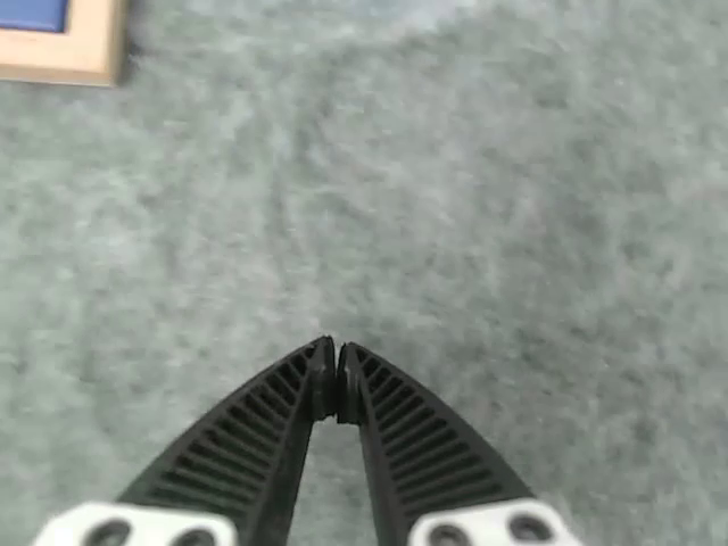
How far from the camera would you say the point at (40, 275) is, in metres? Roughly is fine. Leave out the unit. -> 0.13
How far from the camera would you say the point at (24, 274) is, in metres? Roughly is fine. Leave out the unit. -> 0.13
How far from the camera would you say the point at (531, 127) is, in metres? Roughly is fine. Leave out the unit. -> 0.16
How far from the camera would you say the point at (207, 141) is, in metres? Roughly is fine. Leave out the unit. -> 0.14
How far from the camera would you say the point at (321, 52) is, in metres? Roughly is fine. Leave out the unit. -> 0.15
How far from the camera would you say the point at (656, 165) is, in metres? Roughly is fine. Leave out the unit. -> 0.16
